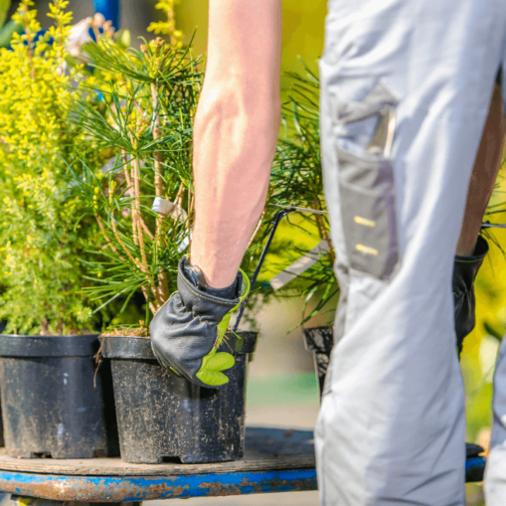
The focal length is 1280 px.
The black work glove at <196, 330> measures 0.10 m across.
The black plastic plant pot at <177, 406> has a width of 0.20 m.
